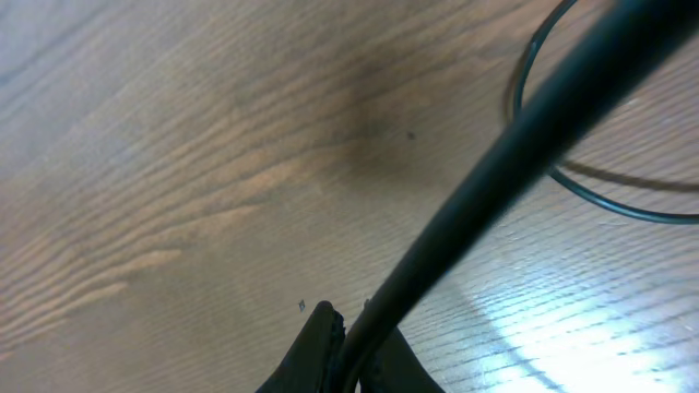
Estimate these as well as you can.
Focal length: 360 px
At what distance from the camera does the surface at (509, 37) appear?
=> 192 millimeters
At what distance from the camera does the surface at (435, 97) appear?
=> 205 millimeters
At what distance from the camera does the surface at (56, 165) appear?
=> 302 millimeters
